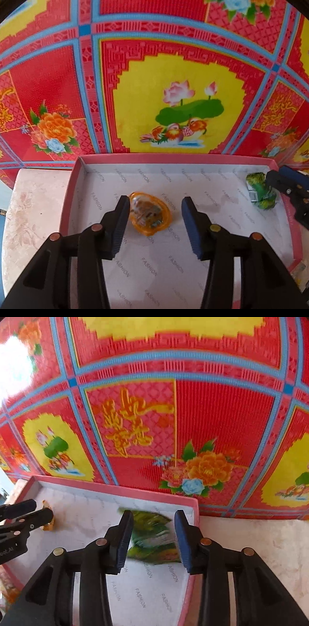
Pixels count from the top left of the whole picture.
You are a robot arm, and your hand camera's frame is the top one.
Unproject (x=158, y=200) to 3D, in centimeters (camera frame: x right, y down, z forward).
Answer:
(0.4, 4.3, 13.2)

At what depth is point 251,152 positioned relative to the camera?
0.168m

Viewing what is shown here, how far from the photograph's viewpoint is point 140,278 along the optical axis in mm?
100

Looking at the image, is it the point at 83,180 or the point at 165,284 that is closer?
the point at 165,284

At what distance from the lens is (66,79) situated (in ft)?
0.271

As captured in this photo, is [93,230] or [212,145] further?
[212,145]

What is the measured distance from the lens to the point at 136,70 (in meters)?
0.088

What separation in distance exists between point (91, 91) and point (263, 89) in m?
0.146

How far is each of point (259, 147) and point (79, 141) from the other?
0.220 metres

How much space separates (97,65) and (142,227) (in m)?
0.136

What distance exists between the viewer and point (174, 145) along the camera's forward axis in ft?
0.493

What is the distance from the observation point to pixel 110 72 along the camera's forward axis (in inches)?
3.39

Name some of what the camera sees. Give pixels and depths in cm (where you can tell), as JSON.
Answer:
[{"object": "shallow pink box", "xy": [172, 157], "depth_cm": 16.2}, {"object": "green-wrapped snack", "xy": [261, 190], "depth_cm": 14.4}, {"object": "marbled stand", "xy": [34, 213], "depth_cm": 12.1}, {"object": "orange clear-wrapped snack", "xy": [150, 215]}]

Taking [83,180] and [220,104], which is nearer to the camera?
[220,104]

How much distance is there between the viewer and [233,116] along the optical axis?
122mm

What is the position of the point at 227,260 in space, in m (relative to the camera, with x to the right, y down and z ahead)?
(0.034, 0.048, 0.047)

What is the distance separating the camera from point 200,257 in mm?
60

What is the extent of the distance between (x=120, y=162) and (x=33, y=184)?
0.430 feet
